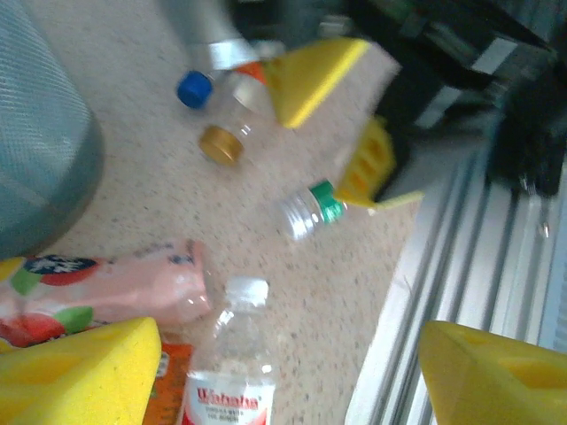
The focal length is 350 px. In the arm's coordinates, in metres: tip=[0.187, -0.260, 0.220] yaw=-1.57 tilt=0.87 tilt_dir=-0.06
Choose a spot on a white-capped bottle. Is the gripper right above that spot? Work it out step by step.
White-capped bottle: at (232, 373)
Going straight down, the gripper lands at: (270, 349)
Offset right in the picture ≈ -0.026 m
Offset up in the picture ≈ -0.016 m
Picture right, in the arm's axes = (cos(yaw), sin(yaw)) = (cos(-1.57), sin(-1.57)) = (0.001, -1.000)
Picture up, in the arm's axes = (-sin(yaw), cos(yaw)) = (1.000, 0.001)
Move = offset right · picture right + offset up · picture up = -0.026 · (0.001, -1.000) + (-0.016) · (1.000, 0.001) = (-0.016, 0.026) m
New position = tip + move = (0.187, -0.260) + (-0.016, 0.026) = (0.171, -0.234) m
Distance to move = √((-0.016)² + 0.026²) = 0.031 m
Lined up (within 0.02 m)? 0.031 ≥ 0.02, so no
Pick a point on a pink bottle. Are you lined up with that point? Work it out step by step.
Pink bottle: at (116, 287)
Going straight down, the gripper lands at: (270, 349)
Offset right in the picture ≈ -0.109 m
Offset up in the picture ≈ 0.038 m
Picture right, in the arm's axes = (cos(yaw), sin(yaw)) = (cos(-1.57), sin(-1.57)) = (0.001, -1.000)
Picture up, in the arm's axes = (-sin(yaw), cos(yaw)) = (1.000, 0.001)
Move = offset right · picture right + offset up · picture up = -0.109 · (0.001, -1.000) + 0.038 · (1.000, 0.001) = (0.038, 0.109) m
New position = tip + move = (0.187, -0.260) + (0.038, 0.109) = (0.225, -0.151) m
Distance to move = √(0.038² + 0.109²) = 0.115 m
Lined up (within 0.02 m)? 0.115 ≥ 0.02, so no
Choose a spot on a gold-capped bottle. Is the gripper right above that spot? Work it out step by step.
Gold-capped bottle: at (220, 144)
Going straight down, the gripper lands at: (270, 349)
Offset right in the picture ≈ -0.049 m
Offset up in the picture ≈ 0.167 m
Picture right, in the arm's axes = (cos(yaw), sin(yaw)) = (cos(-1.57), sin(-1.57)) = (0.001, -1.000)
Picture up, in the arm's axes = (-sin(yaw), cos(yaw)) = (1.000, 0.001)
Move = offset right · picture right + offset up · picture up = -0.049 · (0.001, -1.000) + 0.167 · (1.000, 0.001) = (0.167, 0.049) m
New position = tip + move = (0.187, -0.260) + (0.167, 0.049) = (0.354, -0.211) m
Distance to move = √(0.167² + 0.049²) = 0.174 m
Lined up (within 0.02 m)? 0.174 ≥ 0.02, so no
